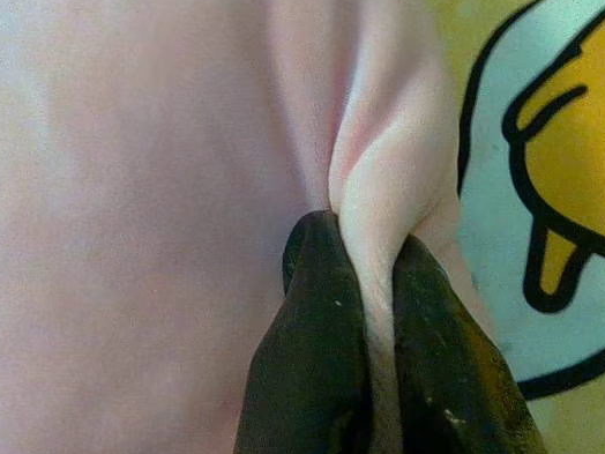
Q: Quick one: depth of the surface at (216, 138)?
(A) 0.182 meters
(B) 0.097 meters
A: B
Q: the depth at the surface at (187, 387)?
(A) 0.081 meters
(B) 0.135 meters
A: A
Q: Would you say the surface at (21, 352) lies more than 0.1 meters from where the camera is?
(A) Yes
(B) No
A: B
